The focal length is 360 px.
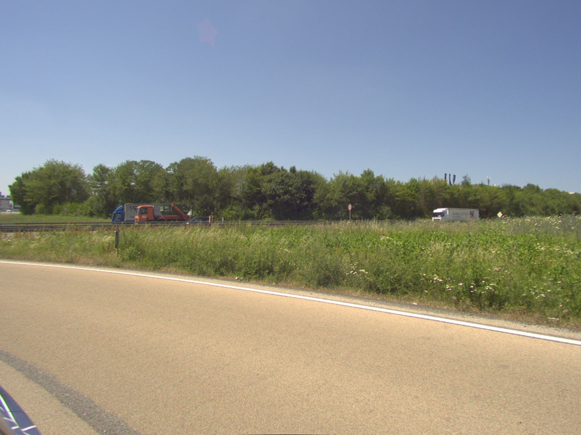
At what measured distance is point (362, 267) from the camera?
24.5ft

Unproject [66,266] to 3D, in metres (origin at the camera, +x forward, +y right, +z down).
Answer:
(10.21, -6.37, 1.37)

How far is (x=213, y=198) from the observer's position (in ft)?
258

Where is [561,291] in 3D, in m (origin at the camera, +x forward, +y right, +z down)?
(5.27, 3.92, 1.04)

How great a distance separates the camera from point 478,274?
539 cm

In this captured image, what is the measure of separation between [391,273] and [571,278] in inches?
109

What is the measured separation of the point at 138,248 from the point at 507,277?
9.39m

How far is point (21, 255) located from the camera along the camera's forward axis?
1347 centimetres

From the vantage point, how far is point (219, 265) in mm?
8585

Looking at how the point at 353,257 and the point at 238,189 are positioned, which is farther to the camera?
the point at 238,189

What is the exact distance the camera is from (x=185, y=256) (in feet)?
32.8

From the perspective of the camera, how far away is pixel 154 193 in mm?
79474

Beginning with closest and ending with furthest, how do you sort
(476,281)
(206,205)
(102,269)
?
(476,281) → (102,269) → (206,205)

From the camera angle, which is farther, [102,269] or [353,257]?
[102,269]

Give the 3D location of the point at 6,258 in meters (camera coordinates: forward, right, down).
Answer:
(12.11, -9.56, 1.34)

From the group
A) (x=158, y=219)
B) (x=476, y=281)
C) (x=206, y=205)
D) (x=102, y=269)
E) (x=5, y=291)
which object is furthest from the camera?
(x=206, y=205)

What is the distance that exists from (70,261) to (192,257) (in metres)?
4.69

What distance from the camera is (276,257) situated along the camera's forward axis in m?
8.08

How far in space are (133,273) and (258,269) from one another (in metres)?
3.44

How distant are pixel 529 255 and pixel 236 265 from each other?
20.9 feet

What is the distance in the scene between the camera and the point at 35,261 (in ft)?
38.5

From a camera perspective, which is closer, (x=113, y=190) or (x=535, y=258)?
(x=535, y=258)

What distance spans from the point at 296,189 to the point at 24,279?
71183 millimetres
